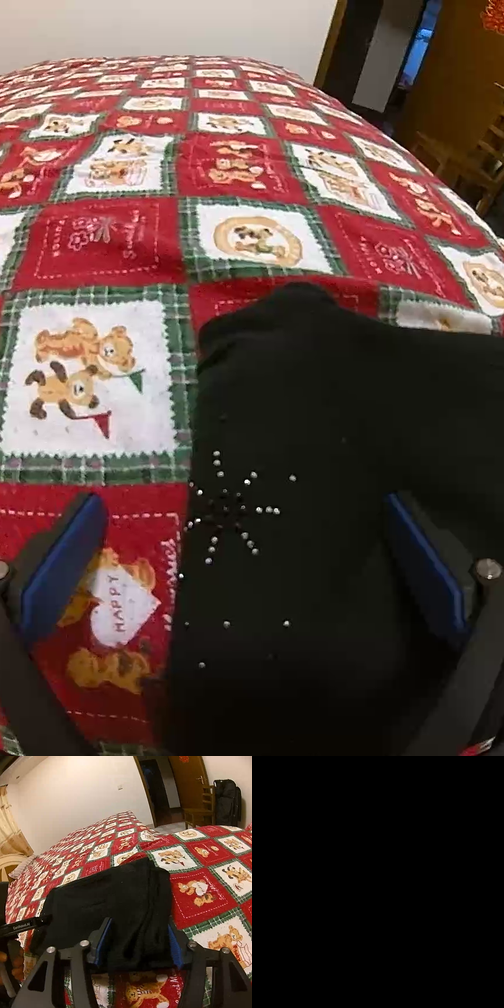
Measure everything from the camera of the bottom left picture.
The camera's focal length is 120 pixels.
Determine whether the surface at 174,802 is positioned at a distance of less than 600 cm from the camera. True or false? true
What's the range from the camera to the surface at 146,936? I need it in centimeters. 10.2 cm
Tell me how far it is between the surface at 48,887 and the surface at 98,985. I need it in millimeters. 387 mm
